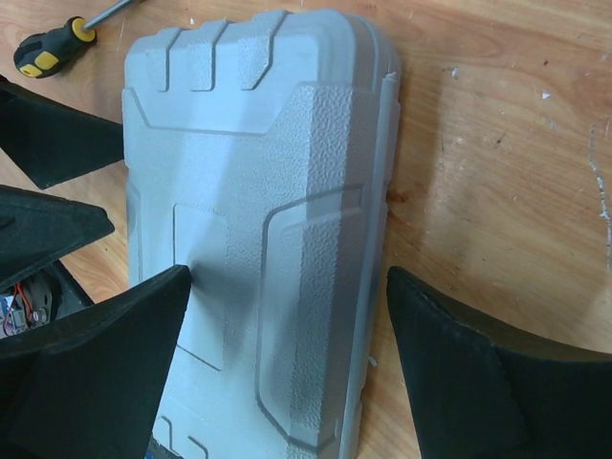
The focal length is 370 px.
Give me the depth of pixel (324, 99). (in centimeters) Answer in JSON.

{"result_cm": 10.6}

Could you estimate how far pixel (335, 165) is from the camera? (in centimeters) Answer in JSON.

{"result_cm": 11.1}

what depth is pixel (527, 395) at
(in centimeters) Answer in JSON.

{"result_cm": 5.9}

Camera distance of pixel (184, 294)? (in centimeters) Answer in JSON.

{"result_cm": 14.4}

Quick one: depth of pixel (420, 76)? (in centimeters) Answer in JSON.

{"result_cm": 13.4}

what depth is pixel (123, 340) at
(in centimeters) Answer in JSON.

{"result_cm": 9.6}

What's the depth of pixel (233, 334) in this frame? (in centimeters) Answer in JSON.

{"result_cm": 14.0}

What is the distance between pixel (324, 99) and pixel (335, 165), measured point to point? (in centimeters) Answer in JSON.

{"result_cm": 1.9}

